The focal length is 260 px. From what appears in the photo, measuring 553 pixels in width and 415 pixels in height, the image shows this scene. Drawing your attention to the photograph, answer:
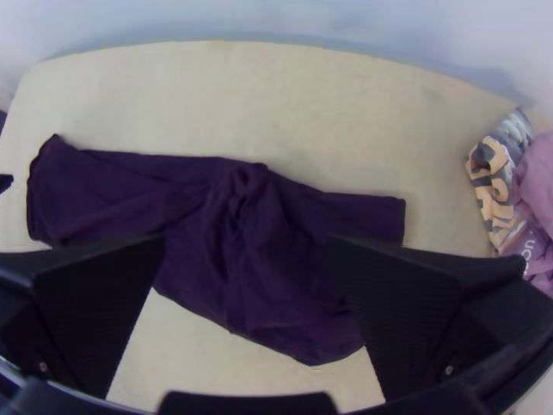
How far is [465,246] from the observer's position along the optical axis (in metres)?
0.262

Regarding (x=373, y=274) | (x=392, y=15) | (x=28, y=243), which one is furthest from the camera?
(x=28, y=243)

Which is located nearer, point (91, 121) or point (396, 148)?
point (396, 148)

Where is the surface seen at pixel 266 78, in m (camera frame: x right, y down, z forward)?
(-0.010, -0.162, 0.306)

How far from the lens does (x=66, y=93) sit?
343mm

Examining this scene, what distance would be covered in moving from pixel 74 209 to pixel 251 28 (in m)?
0.379

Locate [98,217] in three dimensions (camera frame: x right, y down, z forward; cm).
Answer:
(-22.9, 2.0, 28.7)

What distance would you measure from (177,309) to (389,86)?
0.382m

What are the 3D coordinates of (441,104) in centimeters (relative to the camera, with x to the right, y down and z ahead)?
(22.4, -12.7, 28.2)

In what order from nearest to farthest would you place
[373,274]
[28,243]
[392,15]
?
[373,274]
[392,15]
[28,243]

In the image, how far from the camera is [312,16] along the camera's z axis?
29.4 cm

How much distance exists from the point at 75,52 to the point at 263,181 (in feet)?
1.714

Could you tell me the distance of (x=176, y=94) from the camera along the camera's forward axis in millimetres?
316

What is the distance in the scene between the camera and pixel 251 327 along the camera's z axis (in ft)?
0.819

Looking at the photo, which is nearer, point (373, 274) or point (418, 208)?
point (373, 274)

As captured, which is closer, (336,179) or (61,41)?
(336,179)

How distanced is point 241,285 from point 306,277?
0.065 m

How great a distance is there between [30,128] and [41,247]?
0.848 feet

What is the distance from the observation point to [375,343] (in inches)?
3.02

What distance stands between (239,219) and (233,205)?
0.016m

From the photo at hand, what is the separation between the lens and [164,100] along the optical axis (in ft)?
1.039

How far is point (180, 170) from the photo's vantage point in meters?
0.290

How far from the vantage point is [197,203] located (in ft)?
0.903
